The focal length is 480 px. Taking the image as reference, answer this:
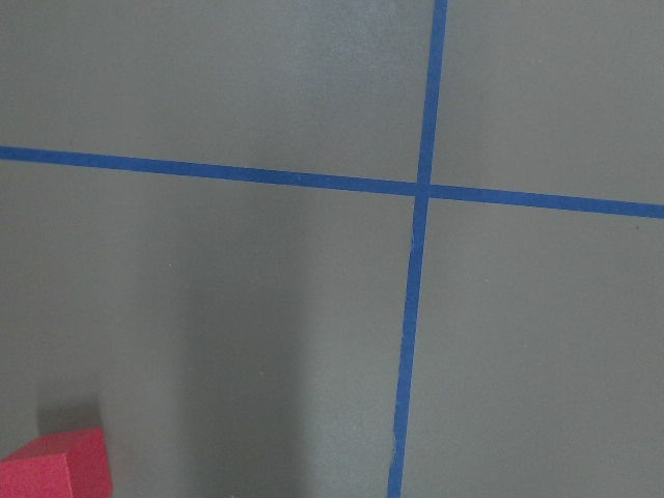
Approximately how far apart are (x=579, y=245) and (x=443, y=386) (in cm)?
14.7

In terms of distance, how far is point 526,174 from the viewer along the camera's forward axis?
1.175 ft

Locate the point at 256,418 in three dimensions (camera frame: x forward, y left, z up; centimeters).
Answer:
(36.1, 5.7, -12.9)

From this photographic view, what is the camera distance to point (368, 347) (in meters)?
0.360

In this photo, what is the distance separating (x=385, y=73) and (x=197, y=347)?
0.250m

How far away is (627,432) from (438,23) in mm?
338

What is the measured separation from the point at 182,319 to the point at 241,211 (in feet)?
0.305

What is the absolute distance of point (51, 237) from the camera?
14.27 inches

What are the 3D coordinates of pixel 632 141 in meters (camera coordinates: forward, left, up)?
(0.357, -0.225, 0.079)

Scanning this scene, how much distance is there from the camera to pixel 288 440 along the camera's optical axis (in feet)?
1.184

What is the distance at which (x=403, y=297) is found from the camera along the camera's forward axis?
36.0 centimetres

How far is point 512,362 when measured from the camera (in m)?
0.359

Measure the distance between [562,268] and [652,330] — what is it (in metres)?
0.082

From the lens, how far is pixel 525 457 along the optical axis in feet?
1.179

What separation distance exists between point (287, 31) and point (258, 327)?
8.81 inches

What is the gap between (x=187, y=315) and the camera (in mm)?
362

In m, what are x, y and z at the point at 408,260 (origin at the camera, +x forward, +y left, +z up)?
(0.360, -0.057, -0.010)

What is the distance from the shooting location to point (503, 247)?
359 mm
